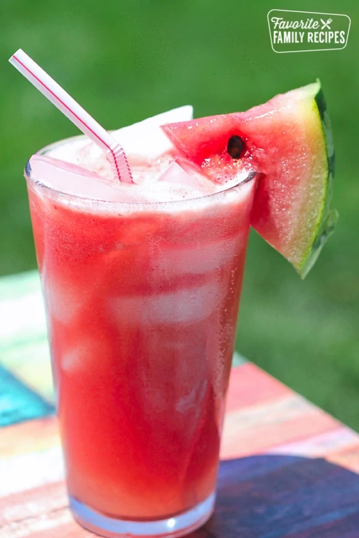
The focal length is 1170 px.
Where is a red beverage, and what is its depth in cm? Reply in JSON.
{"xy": [140, 349], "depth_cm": 46.4}
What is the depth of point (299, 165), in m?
0.48
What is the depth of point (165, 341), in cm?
46.4
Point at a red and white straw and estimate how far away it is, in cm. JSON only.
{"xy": [73, 113], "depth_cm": 45.9}
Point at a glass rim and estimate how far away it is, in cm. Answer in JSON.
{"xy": [126, 204], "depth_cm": 44.1}
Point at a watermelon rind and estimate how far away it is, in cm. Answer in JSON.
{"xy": [326, 211], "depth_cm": 49.3}
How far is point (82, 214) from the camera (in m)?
0.45
